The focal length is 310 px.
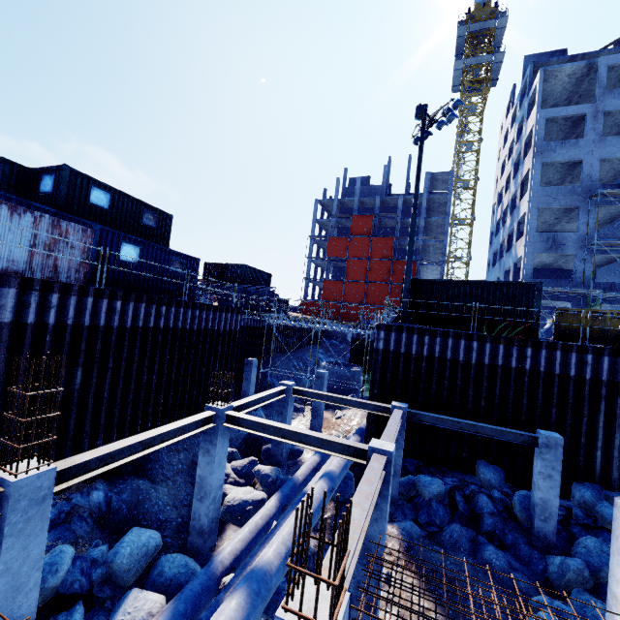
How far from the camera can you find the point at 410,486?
12.4m

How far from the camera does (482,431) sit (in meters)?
11.4

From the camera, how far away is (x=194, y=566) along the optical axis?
8.12 m

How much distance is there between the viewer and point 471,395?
44.2ft

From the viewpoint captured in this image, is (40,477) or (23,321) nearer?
(40,477)

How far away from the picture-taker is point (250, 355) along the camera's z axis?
88.6ft

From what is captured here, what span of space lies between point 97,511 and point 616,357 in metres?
19.1

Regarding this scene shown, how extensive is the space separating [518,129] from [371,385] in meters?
36.6

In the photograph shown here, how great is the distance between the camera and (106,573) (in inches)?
289

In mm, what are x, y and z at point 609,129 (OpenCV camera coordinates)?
(27323, -16464, 28250)

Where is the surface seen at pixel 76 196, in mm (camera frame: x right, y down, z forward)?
(-10454, -5086, 13852)

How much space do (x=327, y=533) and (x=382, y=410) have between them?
196 inches

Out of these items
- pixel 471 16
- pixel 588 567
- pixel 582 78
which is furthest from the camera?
pixel 471 16

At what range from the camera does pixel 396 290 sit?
51812mm

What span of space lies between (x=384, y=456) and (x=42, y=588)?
7.58 metres

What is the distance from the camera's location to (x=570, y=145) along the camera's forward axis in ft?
86.1

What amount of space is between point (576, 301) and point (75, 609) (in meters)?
33.3

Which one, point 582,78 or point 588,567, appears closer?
point 588,567

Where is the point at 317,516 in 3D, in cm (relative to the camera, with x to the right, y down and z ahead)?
(21, 602, 902)

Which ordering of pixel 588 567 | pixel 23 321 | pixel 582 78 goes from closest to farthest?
1. pixel 23 321
2. pixel 588 567
3. pixel 582 78

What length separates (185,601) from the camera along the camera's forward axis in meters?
6.73

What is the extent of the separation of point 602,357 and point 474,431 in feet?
19.4

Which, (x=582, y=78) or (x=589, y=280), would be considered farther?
(x=582, y=78)
